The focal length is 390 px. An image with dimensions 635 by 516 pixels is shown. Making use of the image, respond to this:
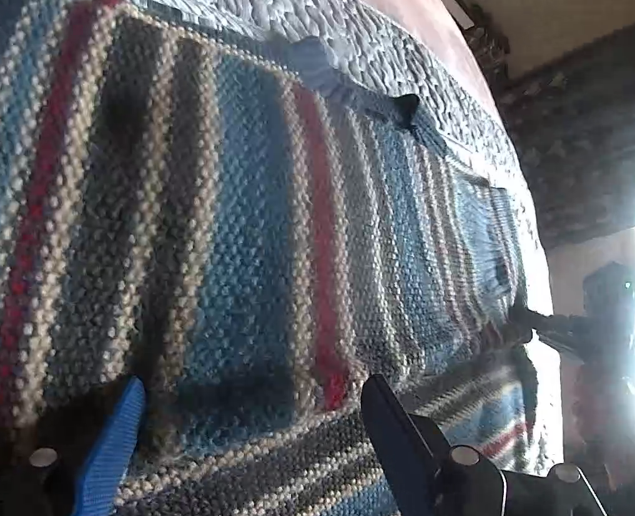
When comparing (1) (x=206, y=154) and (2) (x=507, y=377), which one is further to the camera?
(2) (x=507, y=377)

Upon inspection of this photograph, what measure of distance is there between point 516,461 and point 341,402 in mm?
313

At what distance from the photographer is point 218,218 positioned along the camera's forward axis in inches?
5.04

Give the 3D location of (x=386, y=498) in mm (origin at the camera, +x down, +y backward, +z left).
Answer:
(121, -167, -40)

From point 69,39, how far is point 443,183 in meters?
0.26

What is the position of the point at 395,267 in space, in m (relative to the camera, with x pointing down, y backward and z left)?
(0.005, -0.205, -0.042)

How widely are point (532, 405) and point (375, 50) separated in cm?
40.8

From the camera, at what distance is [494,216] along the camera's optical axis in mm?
377

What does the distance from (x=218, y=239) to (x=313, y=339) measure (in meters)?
0.06

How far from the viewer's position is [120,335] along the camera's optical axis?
0.317ft

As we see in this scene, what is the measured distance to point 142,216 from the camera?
10.7cm

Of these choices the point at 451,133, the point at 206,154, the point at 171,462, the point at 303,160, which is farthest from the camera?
the point at 451,133

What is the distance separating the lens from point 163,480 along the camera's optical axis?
3.75 inches

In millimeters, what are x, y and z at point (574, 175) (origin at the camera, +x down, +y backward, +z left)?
(-529, -1971, -1630)

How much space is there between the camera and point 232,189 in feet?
0.45

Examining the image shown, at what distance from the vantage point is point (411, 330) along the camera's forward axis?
0.20m

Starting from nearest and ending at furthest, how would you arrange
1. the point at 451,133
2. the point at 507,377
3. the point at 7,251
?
the point at 7,251 < the point at 507,377 < the point at 451,133

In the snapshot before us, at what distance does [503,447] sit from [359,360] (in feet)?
0.80

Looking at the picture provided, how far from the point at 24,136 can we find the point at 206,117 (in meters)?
0.07

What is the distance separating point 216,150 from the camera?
134 mm

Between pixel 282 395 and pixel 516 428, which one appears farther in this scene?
pixel 516 428

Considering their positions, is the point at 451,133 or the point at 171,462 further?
the point at 451,133

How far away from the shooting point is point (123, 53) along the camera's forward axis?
0.11 metres
